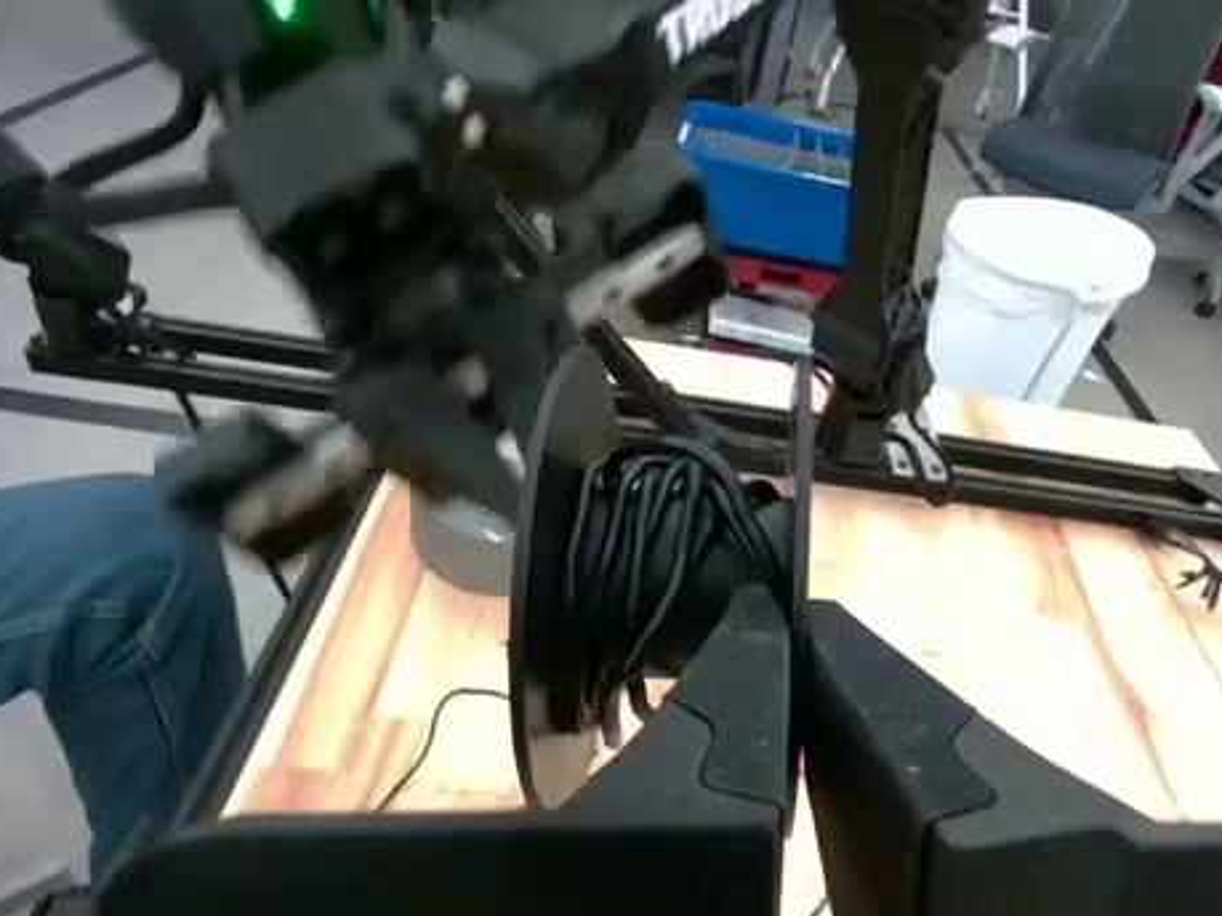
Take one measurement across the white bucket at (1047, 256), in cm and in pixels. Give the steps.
True span: about 37.2 cm
Edges: (938, 281), (1111, 314)
Span in the image = sqrt((1111 - 938)^2 + (314 - 281)^2) = 176 px
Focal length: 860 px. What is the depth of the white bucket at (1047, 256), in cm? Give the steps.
Distance = focal length * true span / span in the image = 860 * 37.2 / 176 = 181.8 cm
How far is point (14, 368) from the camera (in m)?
1.809
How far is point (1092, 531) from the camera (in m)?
0.738
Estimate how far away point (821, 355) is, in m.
0.676
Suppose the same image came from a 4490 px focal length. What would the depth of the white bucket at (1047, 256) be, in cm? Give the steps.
Distance = focal length * true span / span in the image = 4490 * 37.2 / 176 = 949.0 cm
